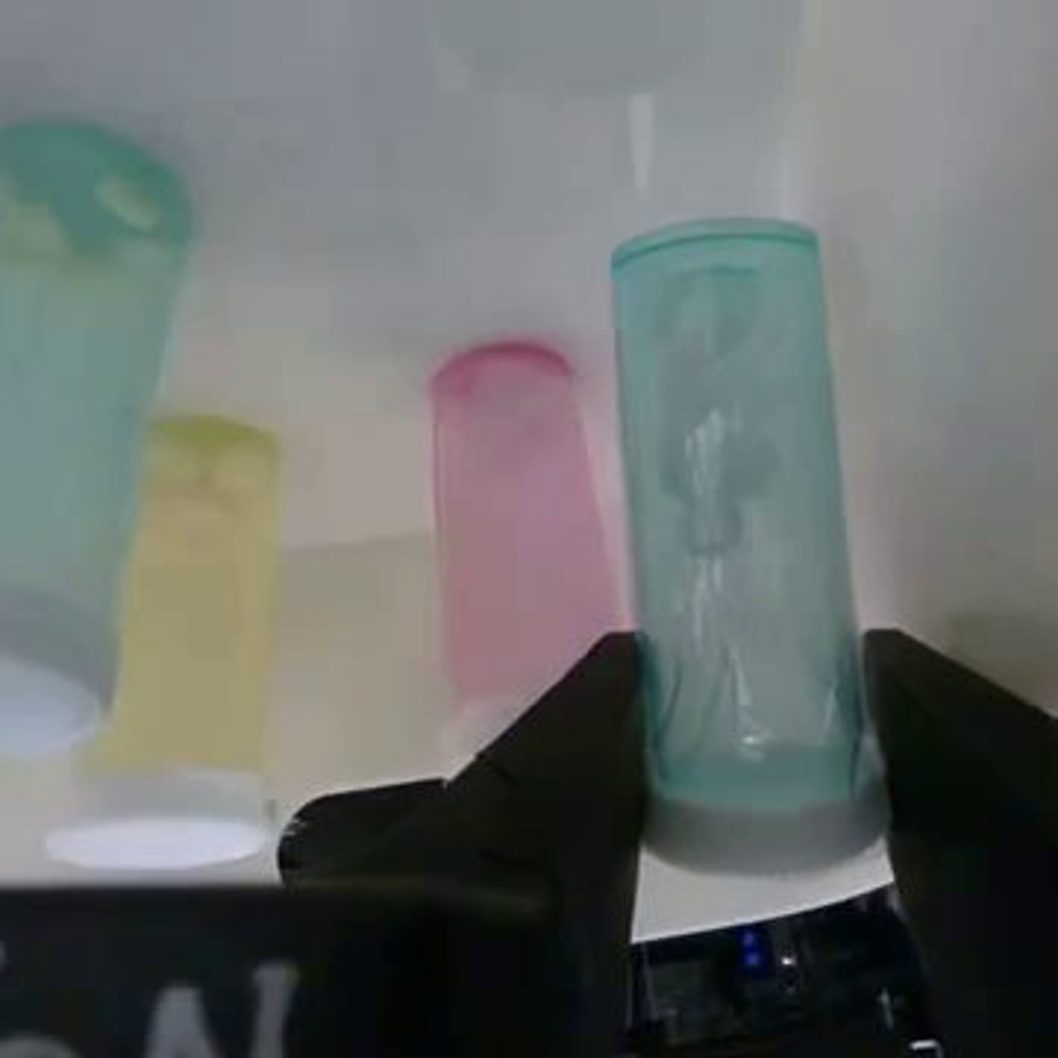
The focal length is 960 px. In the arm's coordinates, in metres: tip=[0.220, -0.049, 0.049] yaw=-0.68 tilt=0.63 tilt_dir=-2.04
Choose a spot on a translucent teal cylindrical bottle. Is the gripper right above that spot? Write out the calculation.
Translucent teal cylindrical bottle: at (739, 530)
Spot straight below the gripper: (666, 298)
Gap right in the picture ≈ -0.001 m
Gap up in the picture ≈ 0.022 m (as if seen from straight overhead; perspective puts the point's pixel below the landing spot)
Picture right, in the arm's axes = (cos(yaw), sin(yaw)) = (cos(-0.68), sin(-0.68)) = (0.778, -0.629)
Picture up, in the arm's axes = (-sin(yaw), cos(yaw)) = (0.629, 0.778)
Move = gap right * picture right + gap up * picture up = -0.001 * (0.778, -0.629) + 0.022 * (0.629, 0.778) = (0.013, 0.018) m
New position = tip + move = (0.220, -0.049) + (0.013, 0.018) = (0.233, -0.031) m
Length of the move = sqrt(0.013^2 + 0.018^2) = 0.022 m
Lined up (within 0.02 m)? 0.022 >= 0.02, so no
